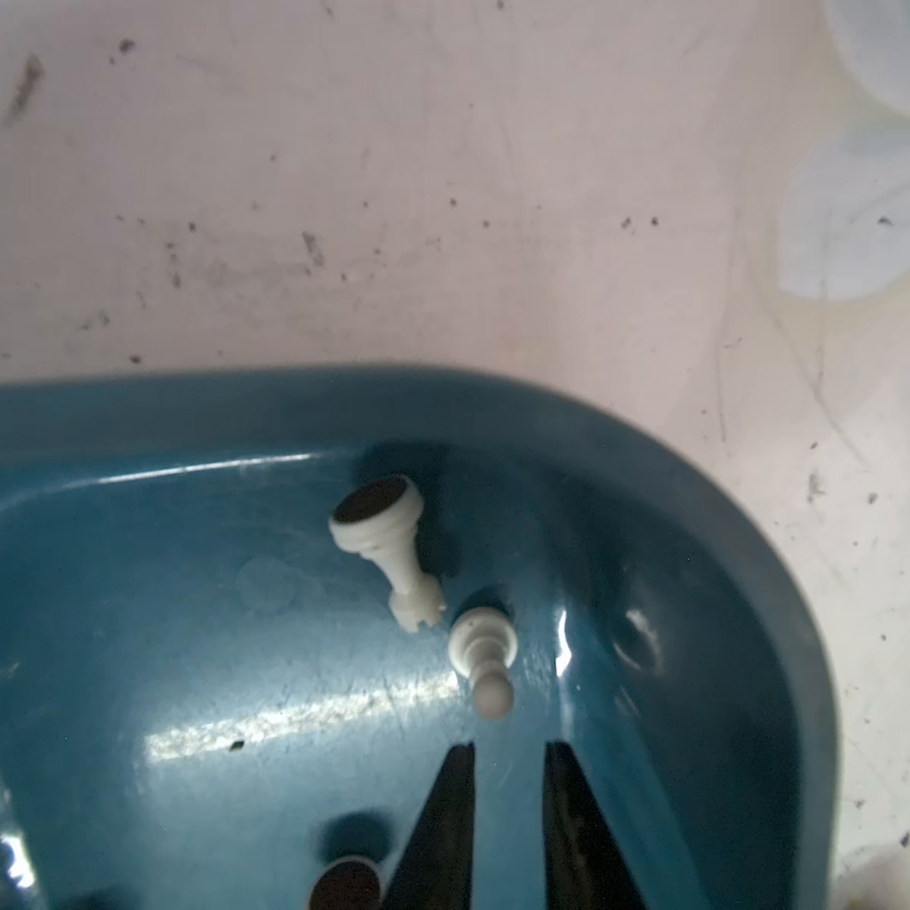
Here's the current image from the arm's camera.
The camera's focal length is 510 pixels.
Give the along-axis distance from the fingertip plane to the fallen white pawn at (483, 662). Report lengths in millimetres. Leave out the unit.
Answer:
18
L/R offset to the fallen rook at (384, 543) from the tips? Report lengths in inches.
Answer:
0.9 left
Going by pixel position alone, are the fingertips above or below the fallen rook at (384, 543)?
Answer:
below
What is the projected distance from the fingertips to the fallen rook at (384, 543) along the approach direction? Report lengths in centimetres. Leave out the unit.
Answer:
1.9
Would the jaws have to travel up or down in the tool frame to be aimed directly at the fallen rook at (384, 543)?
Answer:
up
